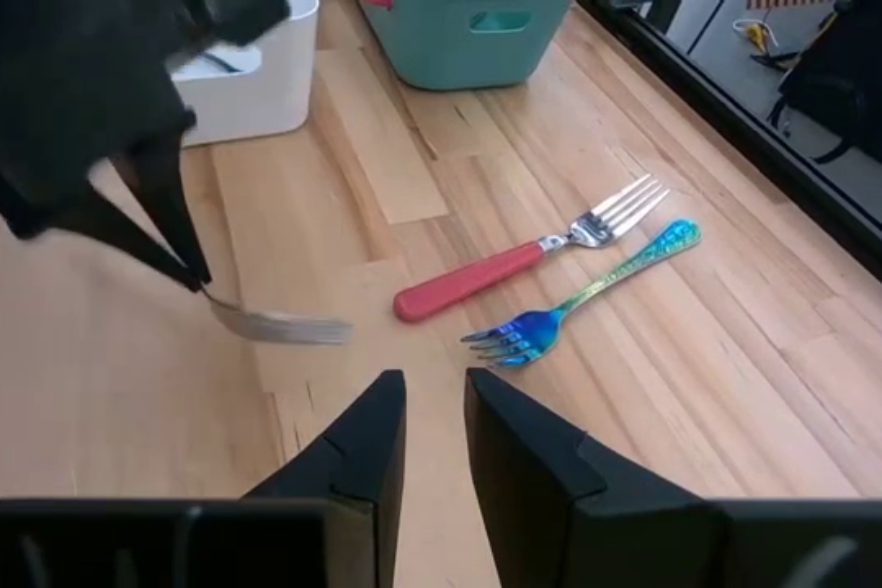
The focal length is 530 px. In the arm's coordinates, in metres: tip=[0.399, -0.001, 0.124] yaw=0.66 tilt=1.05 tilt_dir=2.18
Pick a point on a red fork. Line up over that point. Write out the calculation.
Red fork: pixel (472, 283)
Spot straight below the gripper: (387, 553)
Gap right in the picture ≈ 0.046 m
Gap up in the picture ≈ 0.138 m
Picture right, in the arm's axes = (cos(yaw), sin(yaw)) = (cos(0.66), sin(0.66)) = (0.790, 0.613)
Picture up, in the arm's axes = (-sin(yaw), cos(yaw)) = (-0.613, 0.790)
Move = gap right × picture right + gap up × picture up = 0.046 × (0.790, 0.613) + 0.138 × (-0.613, 0.790) = (-0.048, 0.137) m
New position = tip + move = (0.399, -0.001) + (-0.048, 0.137) = (0.351, 0.136) m
Distance to move = √((-0.048)² + 0.137²) = 0.145 m
Lined up already (within 0.02 m)? 0.145 ≥ 0.02, so no
